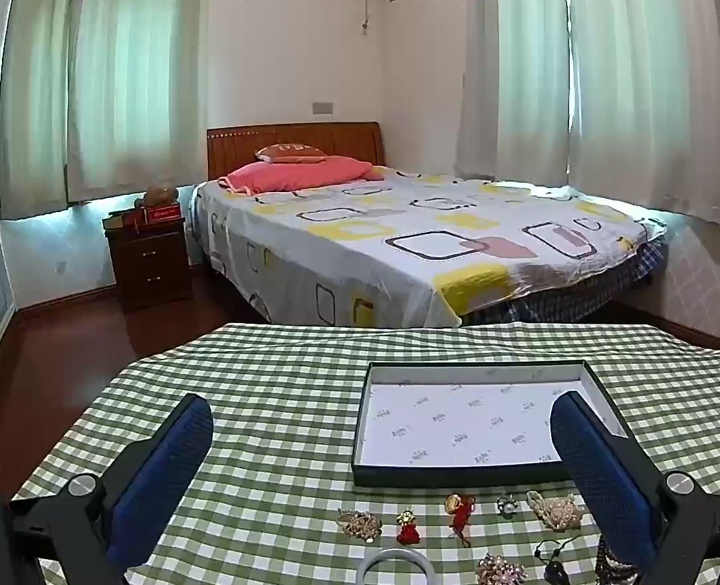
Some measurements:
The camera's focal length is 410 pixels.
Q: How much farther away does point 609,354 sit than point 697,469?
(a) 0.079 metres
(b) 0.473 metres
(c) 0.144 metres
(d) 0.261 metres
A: d
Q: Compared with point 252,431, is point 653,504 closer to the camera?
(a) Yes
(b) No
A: a
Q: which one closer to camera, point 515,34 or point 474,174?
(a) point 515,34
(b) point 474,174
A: a
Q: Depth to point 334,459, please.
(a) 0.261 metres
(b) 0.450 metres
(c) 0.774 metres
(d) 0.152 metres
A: b
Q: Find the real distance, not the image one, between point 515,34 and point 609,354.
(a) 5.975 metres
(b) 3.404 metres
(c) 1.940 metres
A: c
